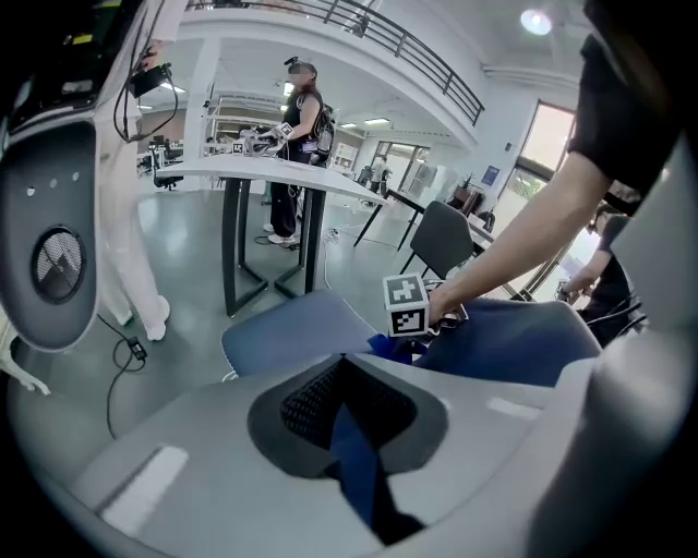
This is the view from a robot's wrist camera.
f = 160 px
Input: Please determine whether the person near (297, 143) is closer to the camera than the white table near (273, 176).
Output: no
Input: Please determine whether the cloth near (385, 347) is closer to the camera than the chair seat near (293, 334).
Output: yes
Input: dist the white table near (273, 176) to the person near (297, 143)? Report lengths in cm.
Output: 90.7
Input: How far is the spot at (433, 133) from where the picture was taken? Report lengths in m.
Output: 3.355
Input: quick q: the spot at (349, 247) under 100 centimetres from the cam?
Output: no
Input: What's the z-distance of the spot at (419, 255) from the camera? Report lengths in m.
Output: 1.199
